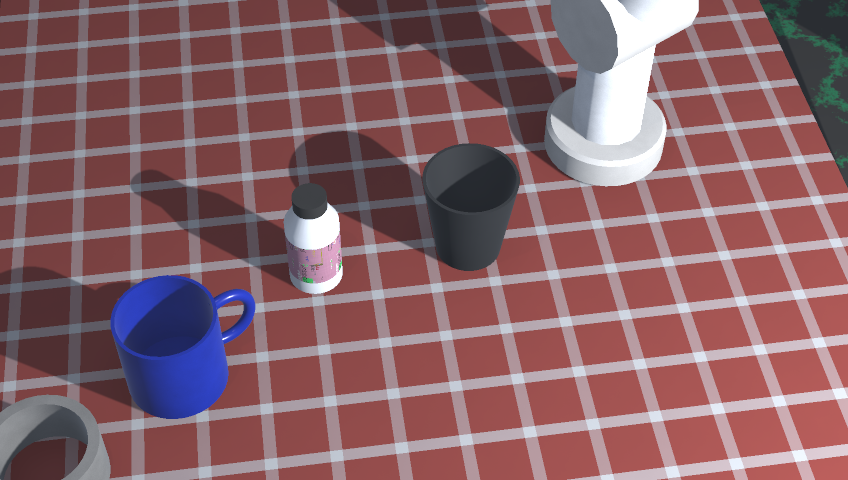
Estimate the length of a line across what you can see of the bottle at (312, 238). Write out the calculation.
Real size ≈ 4.5 cm
Endpoints: (286, 240), (339, 236)
Size in the image = sqrt((339 - 286)^2 + (240 - 236)^2) = 53 px
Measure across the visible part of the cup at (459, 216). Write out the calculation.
Real size ≈ 11.2 cm
Endpoints: (446, 263), (481, 144)
Size in the image = sqrt((481 - 446)^2 + (263 - 144)^2) = 124 px
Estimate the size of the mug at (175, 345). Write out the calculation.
Real size ≈ 11.7 cm
Endpoints: (160, 417), (190, 279)
Size in the image = sqrt((190 - 160)^2 + (417 - 279)^2) = 141 px
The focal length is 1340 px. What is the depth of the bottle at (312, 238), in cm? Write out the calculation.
Distance = focal length * real size / size in the image = 1340 * 4.5 / 53 = 113.8 cm
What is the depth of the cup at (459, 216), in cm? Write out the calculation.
Distance = focal length * real size / size in the image = 1340 * 11.2 / 124 = 121.0 cm
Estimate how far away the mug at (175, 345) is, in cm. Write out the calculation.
Distance = focal length * real size / size in the image = 1340 * 11.7 / 141 = 111.2 cm
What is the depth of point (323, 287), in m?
1.192
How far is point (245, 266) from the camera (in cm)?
121.6
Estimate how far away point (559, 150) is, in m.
1.273
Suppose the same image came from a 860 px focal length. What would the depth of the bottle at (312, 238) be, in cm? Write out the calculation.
Distance = focal length * real size / size in the image = 860 * 4.5 / 53 = 73.0 cm
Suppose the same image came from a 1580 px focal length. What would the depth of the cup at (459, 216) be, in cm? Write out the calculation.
Distance = focal length * real size / size in the image = 1580 * 11.2 / 124 = 142.7 cm
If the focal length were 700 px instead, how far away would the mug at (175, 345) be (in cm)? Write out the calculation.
Distance = focal length * real size / size in the image = 700 * 11.7 / 141 = 58.1 cm
